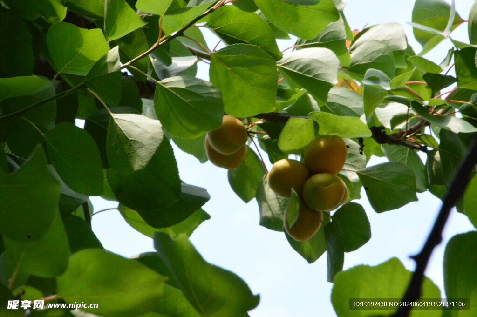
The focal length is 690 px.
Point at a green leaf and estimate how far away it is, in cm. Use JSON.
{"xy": [378, 288], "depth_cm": 43.2}
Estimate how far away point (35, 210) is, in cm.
42.0
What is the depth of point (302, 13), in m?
0.633
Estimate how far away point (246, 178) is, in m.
0.753
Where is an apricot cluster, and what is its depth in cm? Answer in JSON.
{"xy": [312, 183], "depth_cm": 62.9}
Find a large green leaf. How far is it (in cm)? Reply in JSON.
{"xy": [75, 158], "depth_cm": 55.9}
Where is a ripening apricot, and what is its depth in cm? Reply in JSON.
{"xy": [325, 154], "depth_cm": 63.0}
